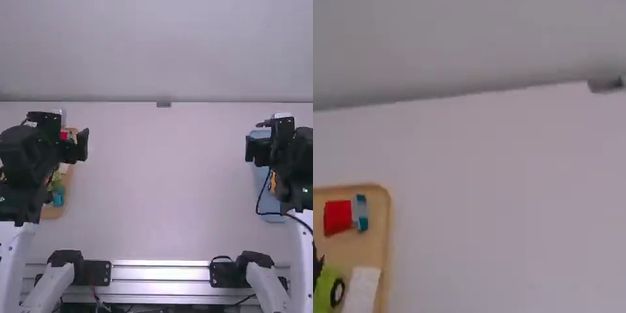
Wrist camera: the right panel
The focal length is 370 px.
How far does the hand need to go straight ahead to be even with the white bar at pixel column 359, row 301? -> Only counting the approach direction, the white bar at pixel column 359, row 301 is forward of the fingertip plane by 7.7 in.
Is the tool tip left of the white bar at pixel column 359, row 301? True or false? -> False.
